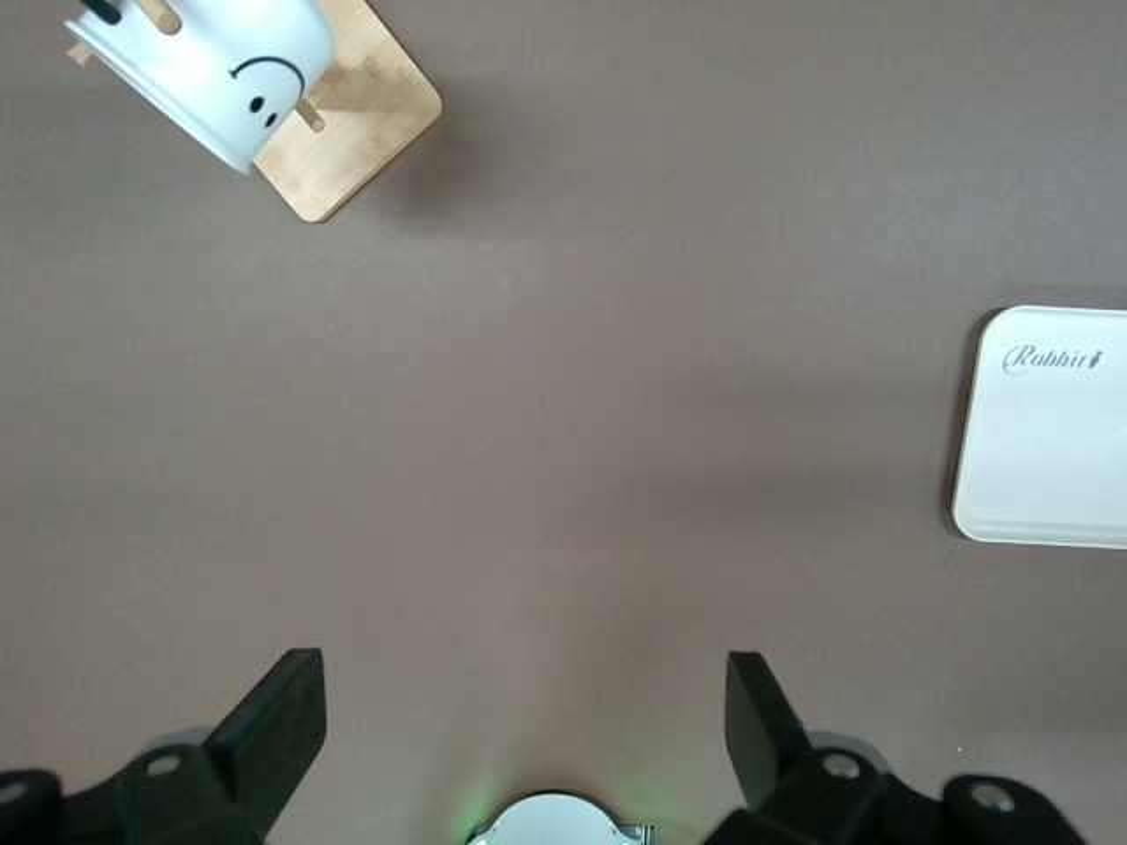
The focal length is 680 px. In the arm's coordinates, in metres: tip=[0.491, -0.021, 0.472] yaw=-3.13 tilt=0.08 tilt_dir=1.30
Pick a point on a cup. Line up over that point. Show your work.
Cup: pixel (229, 71)
Where the gripper would land: (569, 414)
Error right in the image ≈ -0.155 m
Error up in the image ≈ 0.209 m
Image right, in the arm's axes = (cos(yaw), sin(yaw)) = (cos(-3.13), sin(-3.13)) = (-1.000, -0.012)
Image up, in the arm's axes = (-sin(yaw), cos(yaw)) = (0.012, -1.000)
Move = error right * image right + error up * image up = -0.155 * (-1.000, -0.012) + 0.209 * (0.012, -1.000) = (0.158, -0.207) m
New position = tip + move = (0.491, -0.021) + (0.158, -0.207) = (0.649, -0.228) m
Distance to move = sqrt(0.158^2 + (-0.207)^2) = 0.260 m
Lined up before moving (within 0.02 m)? 0.260 >= 0.02, so no
